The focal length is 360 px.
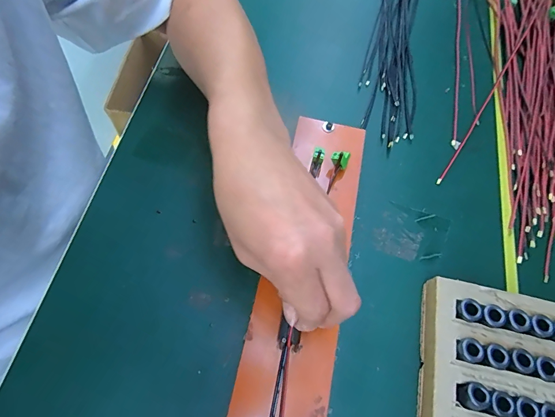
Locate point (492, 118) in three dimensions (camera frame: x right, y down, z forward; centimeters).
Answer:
(24.2, -10.2, 40.8)

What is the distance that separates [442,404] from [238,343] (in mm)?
156

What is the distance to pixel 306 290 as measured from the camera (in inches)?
8.72

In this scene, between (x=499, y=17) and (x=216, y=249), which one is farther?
(x=499, y=17)

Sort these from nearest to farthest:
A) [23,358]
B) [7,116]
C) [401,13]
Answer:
[7,116] → [23,358] → [401,13]

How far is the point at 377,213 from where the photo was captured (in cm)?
35.2

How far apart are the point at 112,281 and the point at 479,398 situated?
11.74 inches

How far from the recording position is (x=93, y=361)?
0.924 ft

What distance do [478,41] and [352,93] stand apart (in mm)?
192

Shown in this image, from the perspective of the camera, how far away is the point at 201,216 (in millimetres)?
336

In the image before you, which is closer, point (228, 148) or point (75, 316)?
point (228, 148)

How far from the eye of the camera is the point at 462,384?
0.265m

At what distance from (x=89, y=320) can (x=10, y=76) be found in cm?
18.8

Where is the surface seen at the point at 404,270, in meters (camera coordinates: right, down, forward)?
(0.114, 0.056, 0.326)

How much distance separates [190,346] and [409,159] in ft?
0.927

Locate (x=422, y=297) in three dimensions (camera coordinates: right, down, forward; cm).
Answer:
(12.6, 7.7, 31.5)

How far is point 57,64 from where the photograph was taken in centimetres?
26.6

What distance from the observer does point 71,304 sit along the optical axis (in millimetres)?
301

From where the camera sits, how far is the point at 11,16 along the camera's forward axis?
23.1 cm

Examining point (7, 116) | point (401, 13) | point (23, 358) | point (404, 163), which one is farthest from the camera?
point (401, 13)

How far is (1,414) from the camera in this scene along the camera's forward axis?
256 mm

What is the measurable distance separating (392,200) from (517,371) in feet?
0.559
